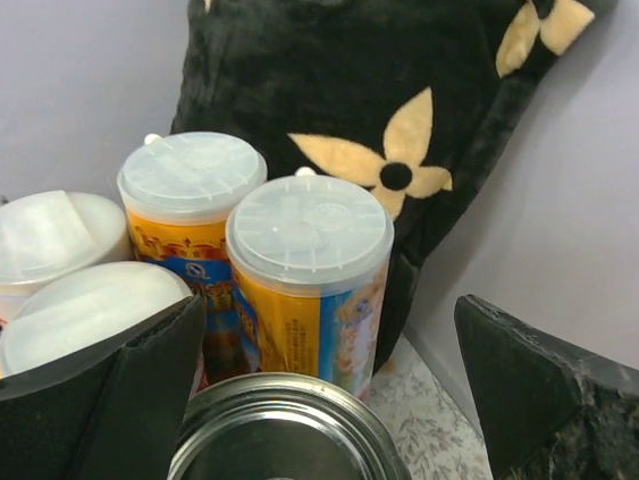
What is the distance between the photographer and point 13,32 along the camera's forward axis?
49.6cm

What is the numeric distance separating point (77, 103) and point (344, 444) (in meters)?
0.575

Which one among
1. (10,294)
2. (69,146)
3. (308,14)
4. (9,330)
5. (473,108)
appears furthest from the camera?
(69,146)

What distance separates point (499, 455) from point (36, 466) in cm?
9.9

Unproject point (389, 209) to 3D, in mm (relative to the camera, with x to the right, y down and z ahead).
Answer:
(69, -30, 435)

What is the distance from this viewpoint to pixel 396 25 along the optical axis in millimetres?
369

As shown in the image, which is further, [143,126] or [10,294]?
[143,126]

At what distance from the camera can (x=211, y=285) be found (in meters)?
0.211

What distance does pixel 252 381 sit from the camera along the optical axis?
154 mm

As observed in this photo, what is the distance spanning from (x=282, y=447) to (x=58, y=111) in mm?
569

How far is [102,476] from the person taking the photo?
0.275 ft

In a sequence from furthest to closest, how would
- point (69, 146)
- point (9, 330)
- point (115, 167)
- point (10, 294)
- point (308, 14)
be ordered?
point (115, 167) → point (69, 146) → point (308, 14) → point (10, 294) → point (9, 330)

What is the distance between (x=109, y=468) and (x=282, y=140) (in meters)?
0.349

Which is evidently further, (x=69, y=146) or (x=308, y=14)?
(x=69, y=146)

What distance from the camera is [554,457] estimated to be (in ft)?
0.267

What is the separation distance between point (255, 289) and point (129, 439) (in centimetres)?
7.9

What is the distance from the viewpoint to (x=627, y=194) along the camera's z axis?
38.1 cm

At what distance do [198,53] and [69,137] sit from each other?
250mm

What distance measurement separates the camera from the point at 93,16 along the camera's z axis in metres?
0.517

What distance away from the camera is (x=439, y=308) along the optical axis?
677mm

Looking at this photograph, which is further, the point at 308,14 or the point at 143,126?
the point at 143,126

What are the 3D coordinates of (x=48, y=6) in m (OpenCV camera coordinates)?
(-0.297, -0.256, 0.496)

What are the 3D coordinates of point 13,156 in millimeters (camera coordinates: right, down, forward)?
(-385, -106, 567)
